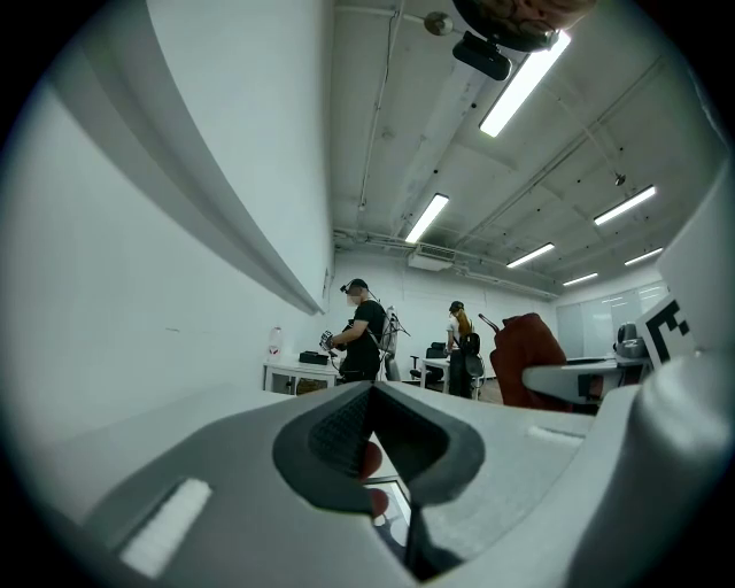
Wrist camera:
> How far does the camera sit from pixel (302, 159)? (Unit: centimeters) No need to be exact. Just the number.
103
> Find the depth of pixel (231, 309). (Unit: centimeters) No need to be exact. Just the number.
78
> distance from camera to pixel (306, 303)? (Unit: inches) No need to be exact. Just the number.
96
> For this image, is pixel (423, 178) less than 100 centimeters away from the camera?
no
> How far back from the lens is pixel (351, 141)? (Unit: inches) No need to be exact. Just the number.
65
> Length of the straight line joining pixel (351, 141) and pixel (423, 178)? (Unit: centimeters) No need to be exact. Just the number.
105
